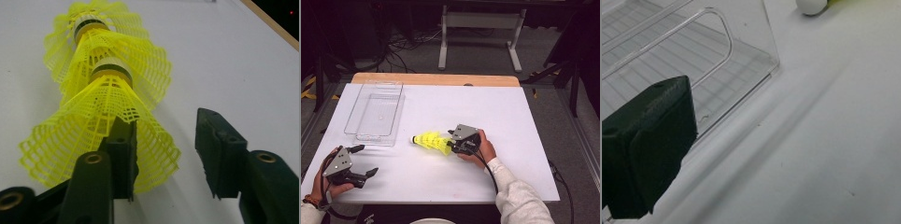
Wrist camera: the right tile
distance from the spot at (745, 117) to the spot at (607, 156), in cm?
10.6 cm.
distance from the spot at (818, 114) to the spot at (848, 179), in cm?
4.4 cm.
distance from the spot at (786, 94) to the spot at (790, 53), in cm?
4.2 cm.
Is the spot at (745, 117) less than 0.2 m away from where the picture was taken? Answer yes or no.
Yes.
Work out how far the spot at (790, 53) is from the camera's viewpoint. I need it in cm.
19.7 cm.
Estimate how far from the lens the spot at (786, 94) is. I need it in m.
0.171 m.
